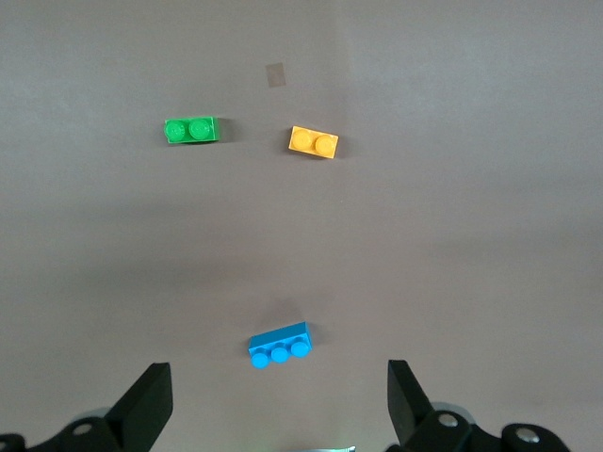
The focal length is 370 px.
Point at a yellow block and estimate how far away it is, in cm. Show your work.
Pixel: (311, 141)
Edge pixels: (291, 137), (335, 147)
Size in the image = √((335 − 291)² + (147 − 137)²) = 45 px
Real size ≈ 6.0 cm
Distance from the camera = focal length × real size / size in the image = 370 × 6.0 / 45 = 49.3 cm
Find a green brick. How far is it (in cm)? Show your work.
Pixel: (181, 129)
Edge pixels: (164, 131), (218, 128)
Size in the image = √((218 − 164)² + (131 − 128)²) = 54 px
Real size ≈ 6.9 cm
Distance from the camera = focal length × real size / size in the image = 370 × 6.9 / 54 = 47.3 cm
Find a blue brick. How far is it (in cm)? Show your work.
Pixel: (275, 346)
Edge pixels: (250, 354), (310, 337)
Size in the image = √((310 − 250)² + (354 − 337)²) = 62 px
Real size ≈ 9.6 cm
Distance from the camera = focal length × real size / size in the image = 370 × 9.6 / 62 = 57.3 cm
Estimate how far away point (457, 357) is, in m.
0.624
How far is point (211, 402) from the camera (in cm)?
62.7
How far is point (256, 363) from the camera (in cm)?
55.8
